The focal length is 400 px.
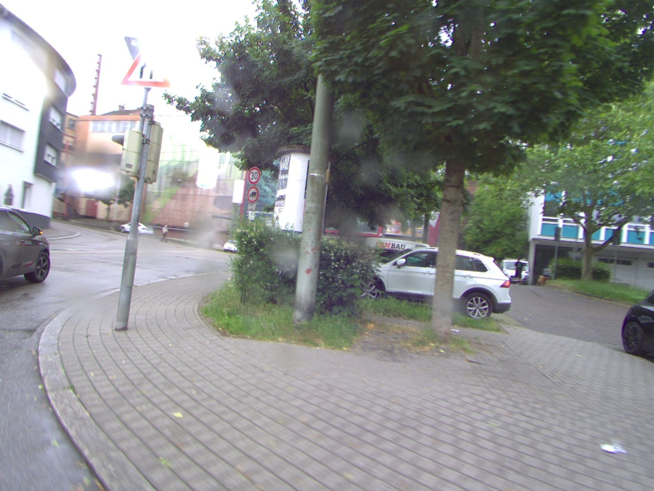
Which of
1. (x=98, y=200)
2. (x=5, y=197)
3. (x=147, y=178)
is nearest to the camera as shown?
(x=147, y=178)

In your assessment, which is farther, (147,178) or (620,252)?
(620,252)

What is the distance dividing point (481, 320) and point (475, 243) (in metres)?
33.7

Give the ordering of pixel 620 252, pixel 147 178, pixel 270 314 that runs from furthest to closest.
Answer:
pixel 620 252 > pixel 270 314 > pixel 147 178

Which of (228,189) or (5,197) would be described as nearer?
(5,197)

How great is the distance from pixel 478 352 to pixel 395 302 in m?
3.25

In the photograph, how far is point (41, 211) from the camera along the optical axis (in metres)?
30.0

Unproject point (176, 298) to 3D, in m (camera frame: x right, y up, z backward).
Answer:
(-3.34, -1.14, -8.75)

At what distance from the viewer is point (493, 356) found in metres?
6.20

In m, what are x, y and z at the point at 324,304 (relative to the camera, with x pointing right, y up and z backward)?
(-0.04, -1.02, -7.21)

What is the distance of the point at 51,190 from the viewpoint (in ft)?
105

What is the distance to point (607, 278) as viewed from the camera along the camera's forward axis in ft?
81.8

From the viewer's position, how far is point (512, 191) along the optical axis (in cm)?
2017

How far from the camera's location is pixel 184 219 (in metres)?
57.7

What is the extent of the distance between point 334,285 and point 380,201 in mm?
4741

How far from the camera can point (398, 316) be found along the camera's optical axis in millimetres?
8825

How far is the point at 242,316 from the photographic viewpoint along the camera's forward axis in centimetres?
683

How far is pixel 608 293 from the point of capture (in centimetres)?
1900

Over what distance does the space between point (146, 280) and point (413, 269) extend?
26.0 ft

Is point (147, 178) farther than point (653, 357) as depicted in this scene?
No

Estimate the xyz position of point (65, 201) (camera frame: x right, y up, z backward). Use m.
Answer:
(-40.96, 6.58, -61.21)

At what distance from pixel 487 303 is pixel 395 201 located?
11.0ft

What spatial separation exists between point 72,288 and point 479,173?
8970 millimetres
